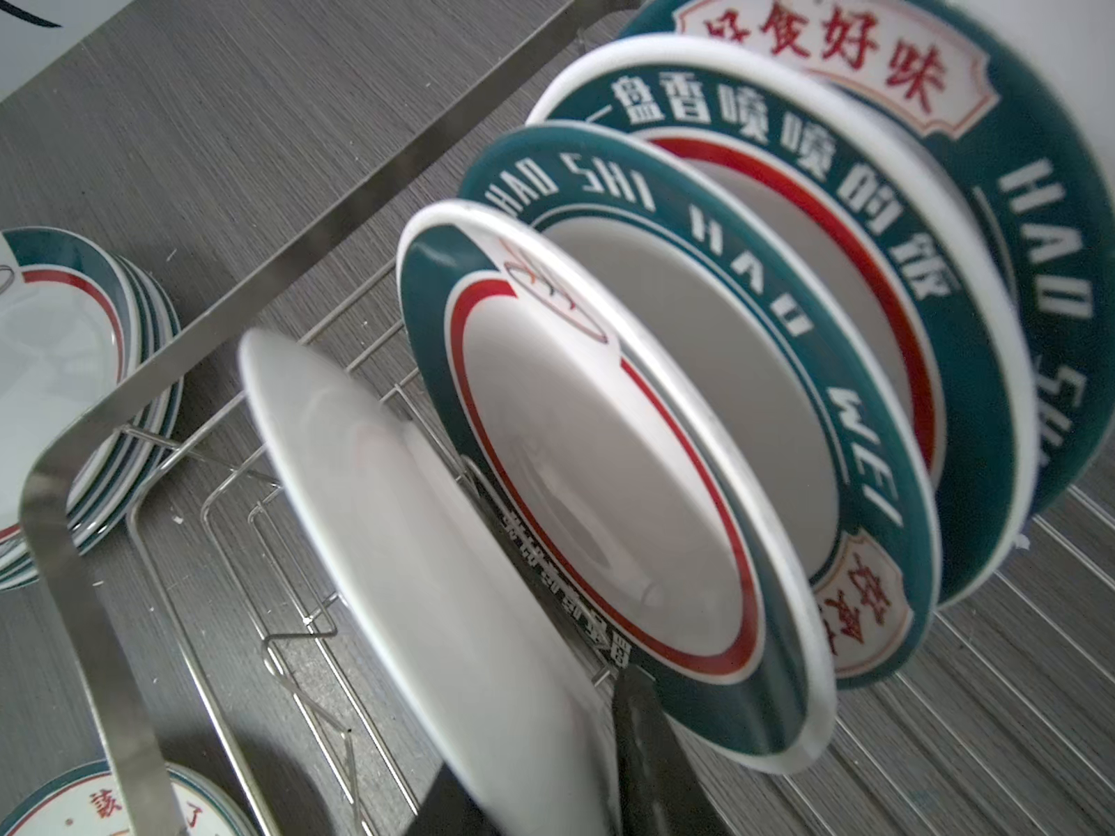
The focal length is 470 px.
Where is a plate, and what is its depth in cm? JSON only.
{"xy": [844, 187], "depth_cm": 7.7}
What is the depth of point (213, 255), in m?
0.326
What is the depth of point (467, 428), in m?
0.178
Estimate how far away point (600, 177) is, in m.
0.098
